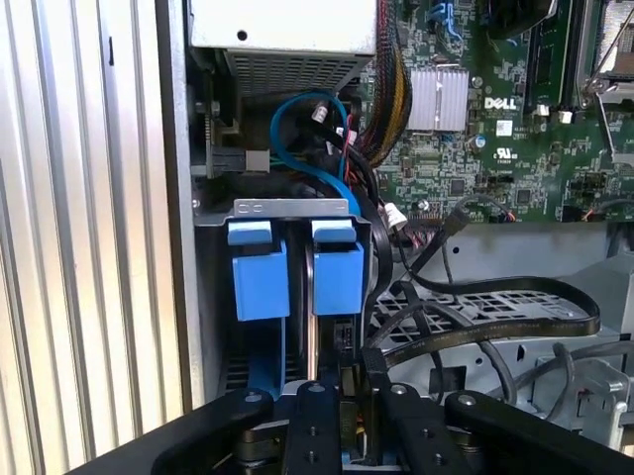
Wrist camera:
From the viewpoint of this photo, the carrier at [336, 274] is 0.16 m away.
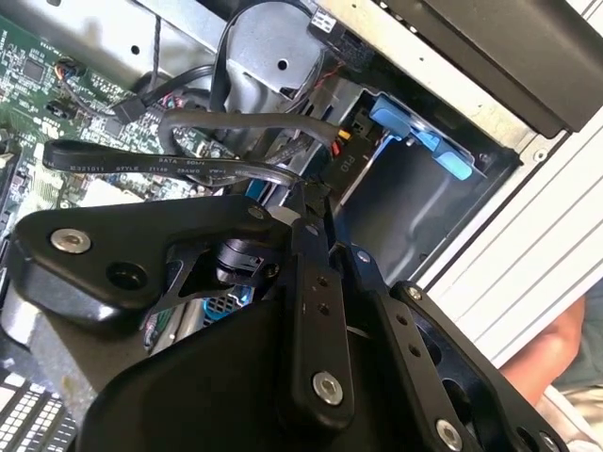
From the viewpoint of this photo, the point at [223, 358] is 0.07 m away.
